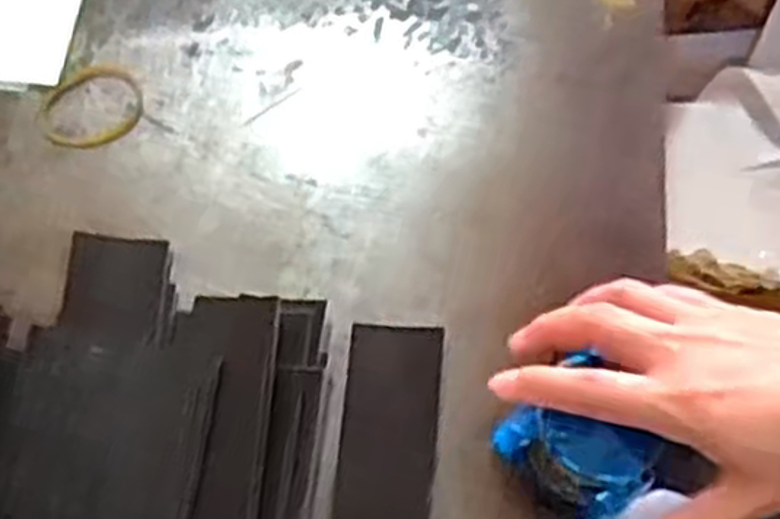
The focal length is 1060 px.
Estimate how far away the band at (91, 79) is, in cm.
53.6
